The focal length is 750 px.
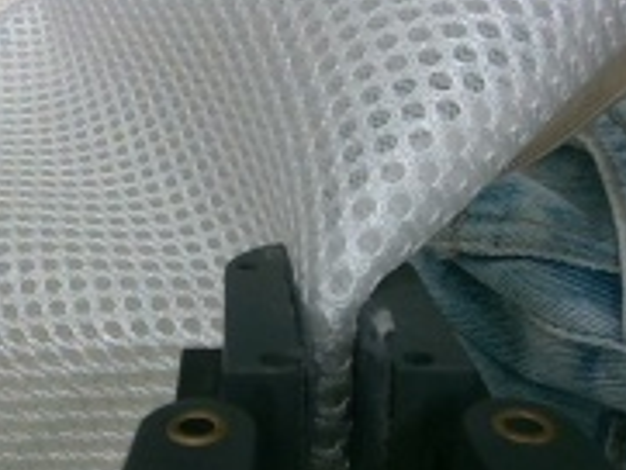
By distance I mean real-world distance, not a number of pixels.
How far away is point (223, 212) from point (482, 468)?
0.077 meters

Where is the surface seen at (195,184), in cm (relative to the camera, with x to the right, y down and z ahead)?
(-2.3, -1.0, 14.3)

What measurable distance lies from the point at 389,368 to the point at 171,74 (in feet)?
0.357

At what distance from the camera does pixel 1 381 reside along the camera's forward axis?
0.119 metres

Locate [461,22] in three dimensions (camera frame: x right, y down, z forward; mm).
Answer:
(22, -32, 115)

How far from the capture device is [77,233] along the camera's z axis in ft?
0.451

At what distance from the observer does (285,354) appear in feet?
0.262

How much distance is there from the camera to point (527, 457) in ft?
0.217

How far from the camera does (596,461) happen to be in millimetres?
66

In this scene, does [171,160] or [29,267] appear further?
[171,160]

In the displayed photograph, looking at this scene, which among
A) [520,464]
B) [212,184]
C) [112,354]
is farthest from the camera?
[212,184]

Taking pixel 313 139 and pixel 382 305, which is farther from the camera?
pixel 313 139

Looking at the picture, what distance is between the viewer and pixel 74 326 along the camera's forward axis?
0.381 ft

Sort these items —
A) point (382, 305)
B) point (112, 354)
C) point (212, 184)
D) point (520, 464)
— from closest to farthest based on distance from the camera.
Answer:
point (520, 464) < point (382, 305) < point (112, 354) < point (212, 184)

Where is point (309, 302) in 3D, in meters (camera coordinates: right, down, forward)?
(-0.001, 0.009, 0.098)

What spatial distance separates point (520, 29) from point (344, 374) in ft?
0.194

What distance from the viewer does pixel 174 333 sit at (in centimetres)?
11.2

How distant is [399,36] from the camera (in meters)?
0.116

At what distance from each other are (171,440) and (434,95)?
0.063 meters

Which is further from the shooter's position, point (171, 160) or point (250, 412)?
point (171, 160)

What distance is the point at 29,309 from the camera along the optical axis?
0.119 metres

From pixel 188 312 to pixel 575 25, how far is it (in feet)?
0.249
